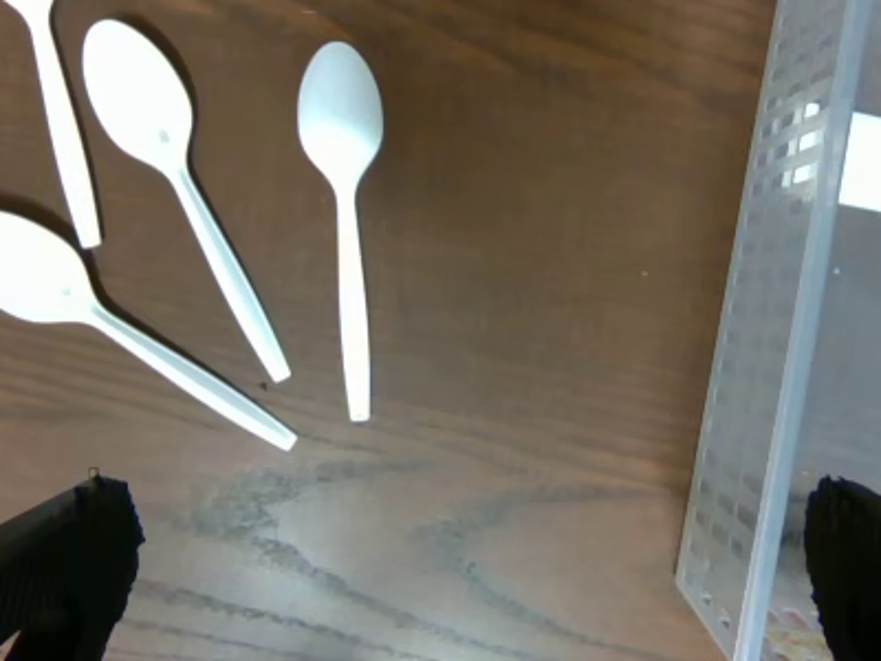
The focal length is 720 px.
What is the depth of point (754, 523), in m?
0.26
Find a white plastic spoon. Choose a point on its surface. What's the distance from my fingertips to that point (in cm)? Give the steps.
Where the fingertips would meet: pixel (456, 519), depth: about 9.5 cm
White plastic spoon: pixel (137, 91), depth: about 30.7 cm
Forward = object depth - fingertip depth = 30.7 - 9.5 = 21.2 cm
Right of the fingertips: about -14.0 cm
Down from the fingertips: about -10.9 cm
Straight-line distance = sqrt(forward^2 + right^2 + down^2) = sqrt(21.2^2 + (-14.0)^2 + (-10.9)^2) = 27.6 cm
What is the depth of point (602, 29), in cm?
33.4
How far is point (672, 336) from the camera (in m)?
0.33
